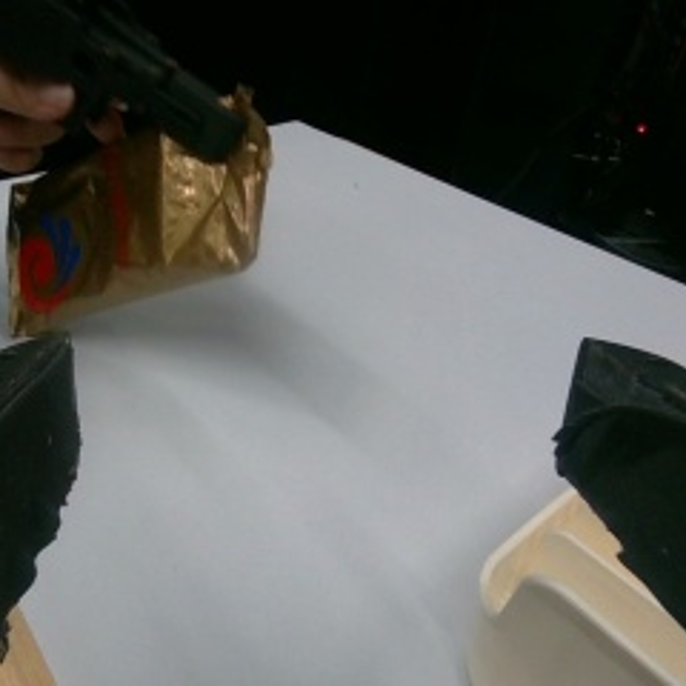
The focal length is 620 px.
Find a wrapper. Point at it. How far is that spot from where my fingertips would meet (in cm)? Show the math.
Where the fingertips would meet: at (304, 390), depth ≈ 11.2 cm
Wrapper: at (138, 221), depth ≈ 31.4 cm
Ahead = object depth - fingertip depth = 31.4 - 11.2 = 20.2 cm
Right of the fingertips ≈ -6.8 cm
Down from the fingertips ≈ -7.1 cm
Straight-line distance = √(ahead² + right² + down²) = √(20.2² + (-6.8)² + (-7.1)²) = 22.5 cm
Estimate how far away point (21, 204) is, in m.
0.358
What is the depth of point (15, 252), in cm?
36.0
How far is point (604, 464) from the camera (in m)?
0.087
